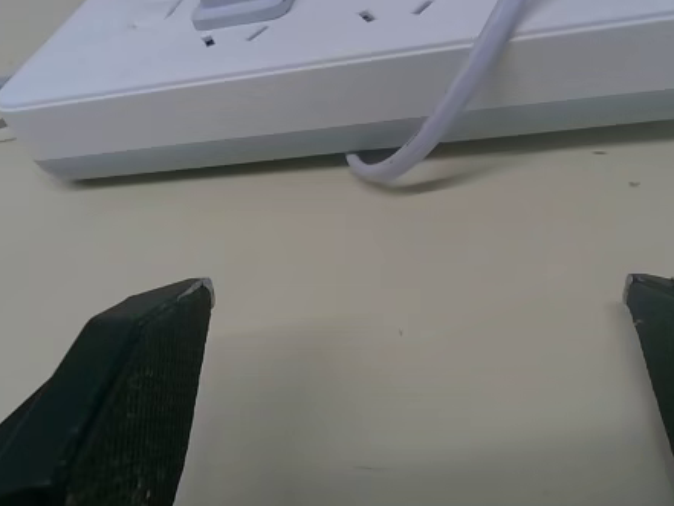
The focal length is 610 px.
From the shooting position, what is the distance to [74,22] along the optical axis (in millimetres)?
200

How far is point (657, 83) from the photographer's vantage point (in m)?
0.134

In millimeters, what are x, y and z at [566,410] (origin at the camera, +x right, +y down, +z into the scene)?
(39, 27, 101)

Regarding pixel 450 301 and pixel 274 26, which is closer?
pixel 450 301

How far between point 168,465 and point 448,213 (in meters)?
0.087

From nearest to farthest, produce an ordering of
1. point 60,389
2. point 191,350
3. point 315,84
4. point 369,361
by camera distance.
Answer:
point 60,389, point 191,350, point 369,361, point 315,84

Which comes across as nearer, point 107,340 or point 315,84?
point 107,340

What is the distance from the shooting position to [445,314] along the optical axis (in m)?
0.120

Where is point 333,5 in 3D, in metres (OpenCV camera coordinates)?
(-0.001, -0.067, 0.161)

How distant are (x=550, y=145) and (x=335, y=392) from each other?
86 millimetres

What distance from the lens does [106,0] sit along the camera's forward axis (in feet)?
0.683

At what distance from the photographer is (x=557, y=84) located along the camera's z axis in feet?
0.450

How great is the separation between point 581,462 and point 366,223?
0.073m

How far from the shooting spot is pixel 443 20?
14.1cm

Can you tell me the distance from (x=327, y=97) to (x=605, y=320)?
0.083m

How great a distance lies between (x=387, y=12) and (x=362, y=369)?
0.091m

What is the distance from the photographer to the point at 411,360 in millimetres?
114

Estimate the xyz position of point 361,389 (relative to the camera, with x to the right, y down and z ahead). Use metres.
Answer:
(0.005, 0.025, 0.112)

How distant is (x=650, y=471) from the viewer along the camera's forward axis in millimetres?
91

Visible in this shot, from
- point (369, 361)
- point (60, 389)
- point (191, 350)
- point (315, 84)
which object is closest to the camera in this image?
point (60, 389)

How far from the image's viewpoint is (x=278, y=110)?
15.4 cm

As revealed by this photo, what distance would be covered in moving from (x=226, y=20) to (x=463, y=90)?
0.073 metres

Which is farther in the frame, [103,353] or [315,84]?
[315,84]
